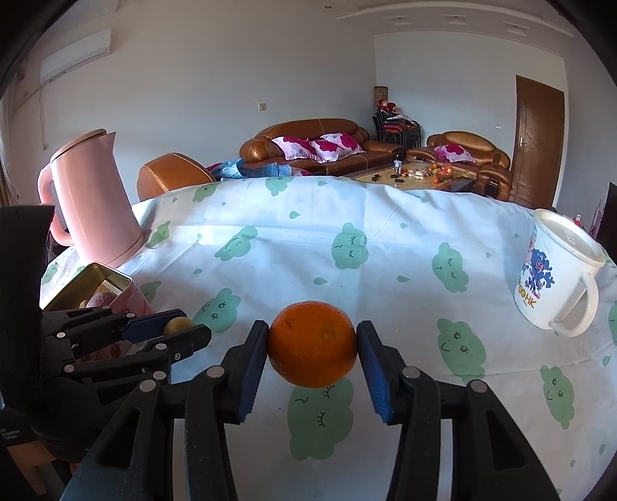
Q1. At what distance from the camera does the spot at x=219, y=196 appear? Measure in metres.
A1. 0.343

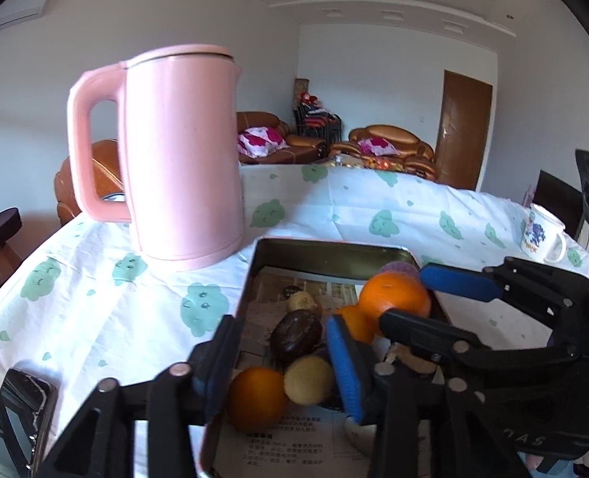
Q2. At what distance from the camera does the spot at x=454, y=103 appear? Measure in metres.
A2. 3.079

